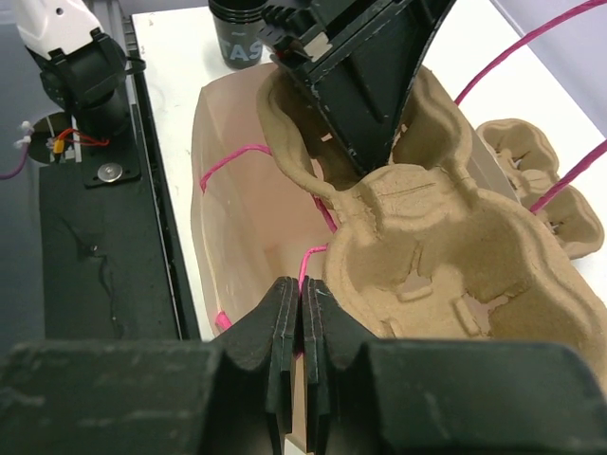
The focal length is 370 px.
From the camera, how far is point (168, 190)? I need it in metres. 0.492 metres
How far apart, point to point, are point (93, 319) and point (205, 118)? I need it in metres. 0.300 metres
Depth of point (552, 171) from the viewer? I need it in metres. 0.500 metres
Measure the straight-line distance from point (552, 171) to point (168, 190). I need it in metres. 0.517 metres
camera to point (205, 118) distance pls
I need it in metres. 0.223 metres
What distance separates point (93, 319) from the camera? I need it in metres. 0.405 metres
